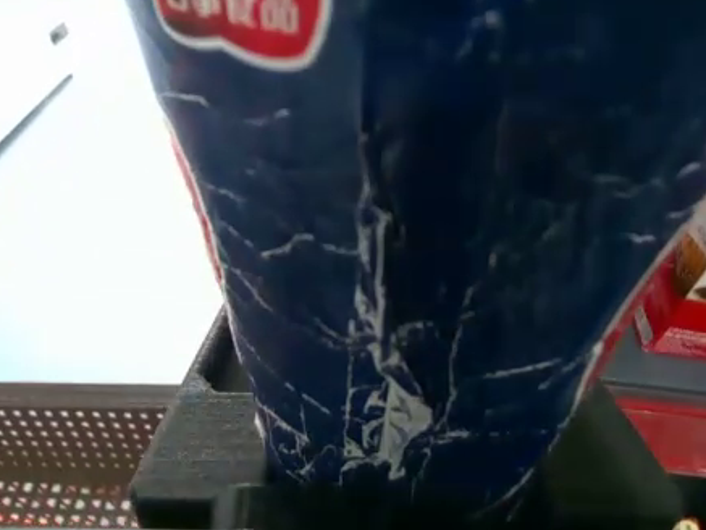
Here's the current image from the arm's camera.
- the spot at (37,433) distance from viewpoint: 35.8 centimeters
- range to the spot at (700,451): 27.5 centimeters
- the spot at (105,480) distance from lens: 37.7 centimeters
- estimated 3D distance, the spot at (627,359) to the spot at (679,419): 3.8 centimeters
